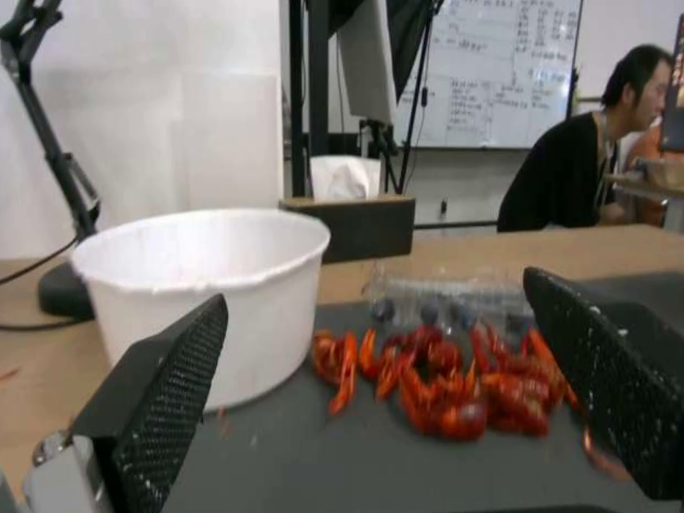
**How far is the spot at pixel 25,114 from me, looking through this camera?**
approximately 0.557 meters

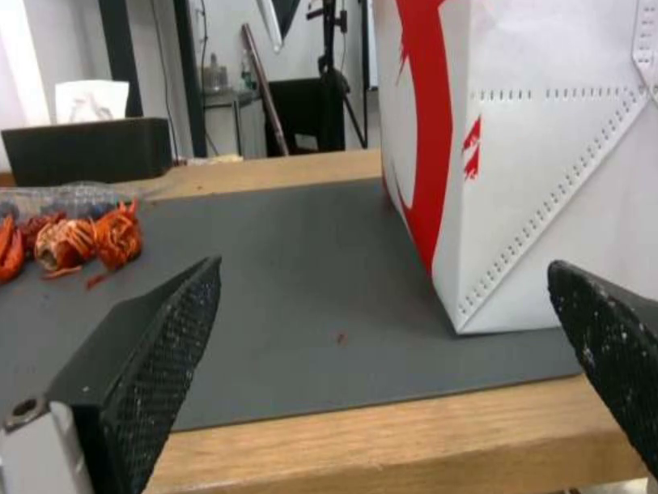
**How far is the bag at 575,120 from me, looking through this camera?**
approximately 0.175 meters

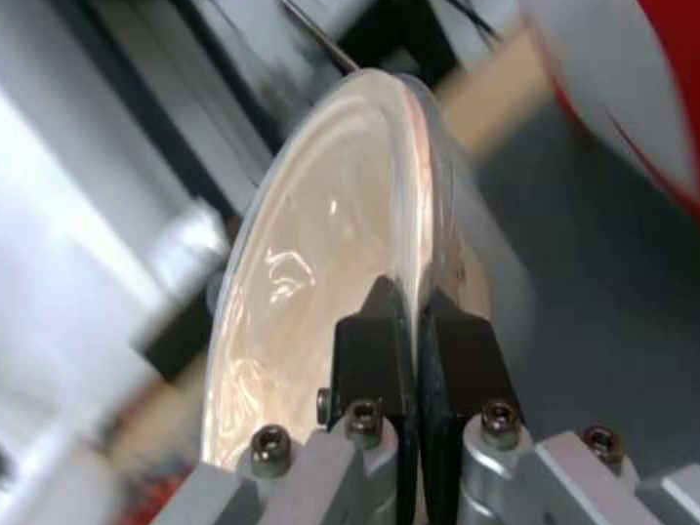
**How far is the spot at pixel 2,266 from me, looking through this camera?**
approximately 0.801 meters

